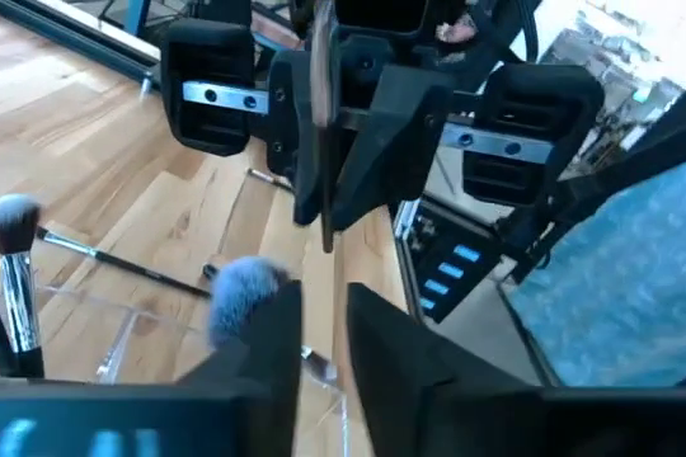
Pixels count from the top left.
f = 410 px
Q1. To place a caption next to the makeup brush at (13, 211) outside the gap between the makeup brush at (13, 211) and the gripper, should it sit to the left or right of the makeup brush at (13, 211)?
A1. left

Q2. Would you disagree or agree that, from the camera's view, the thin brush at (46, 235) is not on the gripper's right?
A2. agree

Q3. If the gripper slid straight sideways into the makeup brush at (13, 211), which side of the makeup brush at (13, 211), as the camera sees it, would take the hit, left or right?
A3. right

